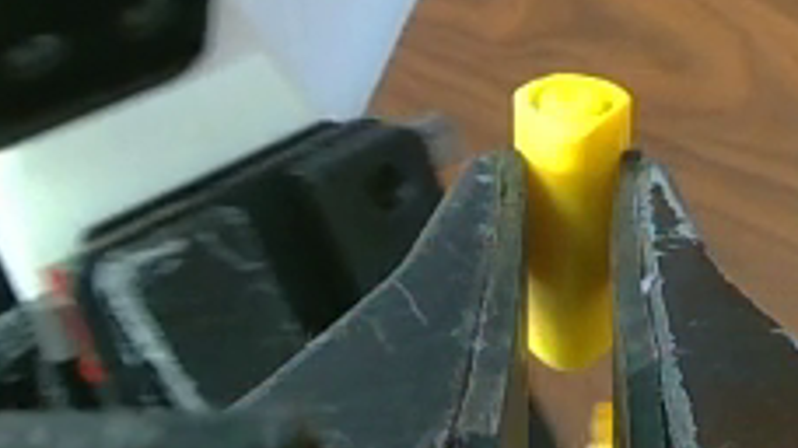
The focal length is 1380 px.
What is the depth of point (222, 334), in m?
0.205
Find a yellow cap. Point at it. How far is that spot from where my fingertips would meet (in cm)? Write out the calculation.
Where the fingertips would meet: at (571, 191), depth ≈ 14.9 cm
Yellow cap: at (568, 124), depth ≈ 14.2 cm
Forward = object depth - fingertip depth = 14.2 - 14.9 = -0.7 cm
Right of the fingertips ≈ 0.0 cm
Down from the fingertips ≈ -0.8 cm
Straight-line distance = √(forward² + right² + down²) = √((-0.7)² + 0.0² + (-0.8)²) = 1.1 cm
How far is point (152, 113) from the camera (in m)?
0.230
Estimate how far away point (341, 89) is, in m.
0.764
